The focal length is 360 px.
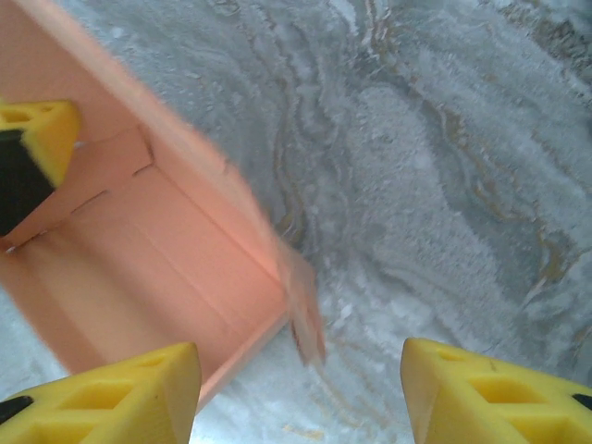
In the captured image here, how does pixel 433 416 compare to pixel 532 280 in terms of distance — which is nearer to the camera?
pixel 433 416

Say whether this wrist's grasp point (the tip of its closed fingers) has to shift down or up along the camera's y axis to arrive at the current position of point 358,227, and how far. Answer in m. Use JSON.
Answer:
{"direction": "up", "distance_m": 0.032}

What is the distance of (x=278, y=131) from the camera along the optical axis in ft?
0.820

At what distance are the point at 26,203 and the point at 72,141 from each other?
0.125 feet

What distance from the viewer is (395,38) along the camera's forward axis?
0.836 ft

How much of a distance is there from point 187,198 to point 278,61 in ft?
0.395

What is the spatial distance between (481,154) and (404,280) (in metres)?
0.094

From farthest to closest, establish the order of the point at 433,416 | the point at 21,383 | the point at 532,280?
the point at 21,383 > the point at 532,280 > the point at 433,416

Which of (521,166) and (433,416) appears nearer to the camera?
(433,416)

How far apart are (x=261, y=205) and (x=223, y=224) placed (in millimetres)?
27

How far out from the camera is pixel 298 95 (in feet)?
0.835

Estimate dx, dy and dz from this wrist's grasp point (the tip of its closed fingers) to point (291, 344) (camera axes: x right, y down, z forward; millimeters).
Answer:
(-4, 37, 121)

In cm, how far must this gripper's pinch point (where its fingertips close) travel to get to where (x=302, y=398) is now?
13.1

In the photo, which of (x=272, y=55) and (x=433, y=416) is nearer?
(x=433, y=416)

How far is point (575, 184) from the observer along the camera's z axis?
0.701ft

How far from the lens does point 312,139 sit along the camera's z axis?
245 millimetres

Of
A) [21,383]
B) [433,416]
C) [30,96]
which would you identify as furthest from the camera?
[21,383]

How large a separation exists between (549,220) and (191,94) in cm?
25.3

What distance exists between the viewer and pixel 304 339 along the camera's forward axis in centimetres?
21.4

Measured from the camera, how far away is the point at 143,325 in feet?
0.705

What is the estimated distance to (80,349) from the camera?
0.202 meters

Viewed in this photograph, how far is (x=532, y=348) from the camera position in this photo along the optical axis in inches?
7.73

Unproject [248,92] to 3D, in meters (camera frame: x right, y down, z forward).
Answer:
(-0.035, -0.095, 0.261)

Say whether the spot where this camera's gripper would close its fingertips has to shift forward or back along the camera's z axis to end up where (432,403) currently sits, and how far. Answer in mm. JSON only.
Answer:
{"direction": "back", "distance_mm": 19}

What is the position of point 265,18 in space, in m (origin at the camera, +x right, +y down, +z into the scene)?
(-0.025, -0.157, 0.275)

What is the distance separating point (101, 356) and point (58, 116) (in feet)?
0.438

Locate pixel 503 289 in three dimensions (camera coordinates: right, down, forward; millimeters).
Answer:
(118, 39, 205)
